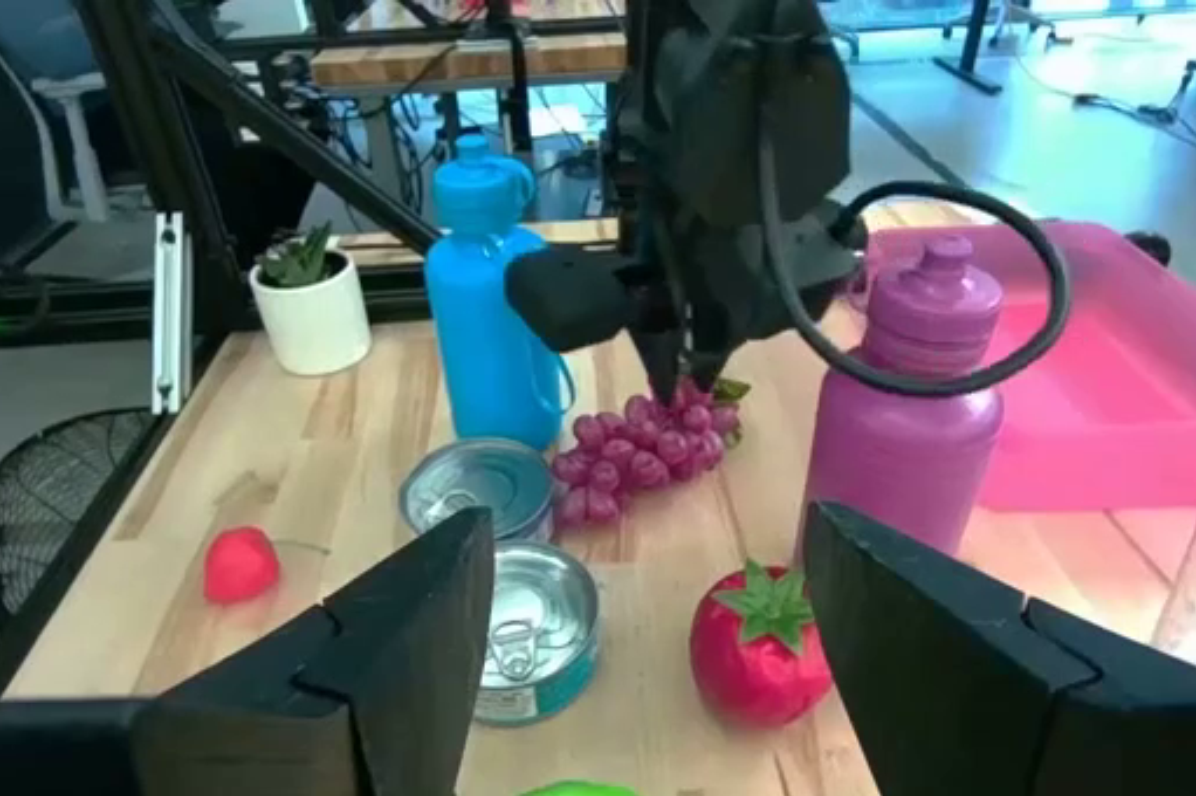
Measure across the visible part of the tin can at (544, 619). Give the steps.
Physical size ≈ 8.2 cm
Endpoints: (530, 722), (554, 548)
Size in the image = √((554 - 530)² + (722 - 548)²) = 176 px
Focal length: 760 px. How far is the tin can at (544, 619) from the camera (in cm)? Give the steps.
Depth = focal length · physical size / size in the image = 760 · 8.2 / 176 = 35.4 cm
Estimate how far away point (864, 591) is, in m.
0.090
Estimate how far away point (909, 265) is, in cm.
28.6
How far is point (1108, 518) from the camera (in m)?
0.429
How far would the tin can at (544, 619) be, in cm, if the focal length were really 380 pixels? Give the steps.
Depth = focal length · physical size / size in the image = 380 · 8.2 / 176 = 17.7 cm
